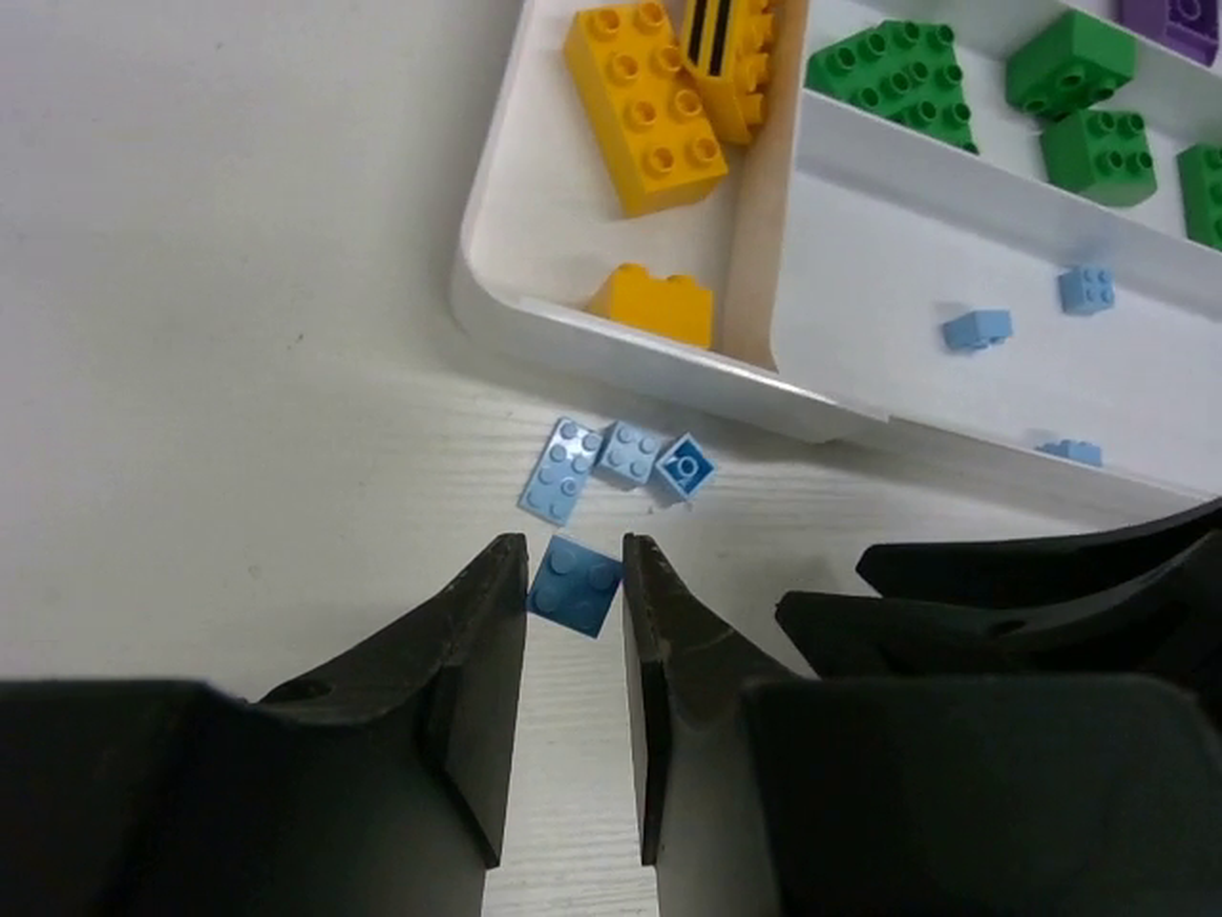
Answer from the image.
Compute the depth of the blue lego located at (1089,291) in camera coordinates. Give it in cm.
about 29 cm
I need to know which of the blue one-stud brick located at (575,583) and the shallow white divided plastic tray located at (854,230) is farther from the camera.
the shallow white divided plastic tray
